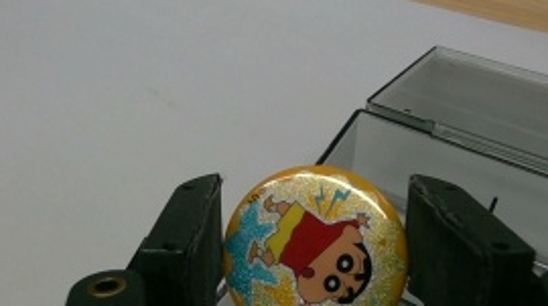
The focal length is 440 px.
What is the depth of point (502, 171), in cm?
16.5
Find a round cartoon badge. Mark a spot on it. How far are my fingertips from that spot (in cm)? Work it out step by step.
Where the fingertips would meet: pixel (310, 205), depth ≈ 11.2 cm
Round cartoon badge: pixel (315, 248), depth ≈ 8.5 cm
Forward = object depth − fingertip depth = 8.5 − 11.2 = -2.7 cm
Right of the fingertips ≈ -0.1 cm
Down from the fingertips ≈ 0.7 cm
Distance = √(forward² + right² + down²) = √((-2.7)² + (-0.1)² + 0.7²) = 2.8 cm
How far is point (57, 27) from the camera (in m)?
0.328
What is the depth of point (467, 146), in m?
0.166
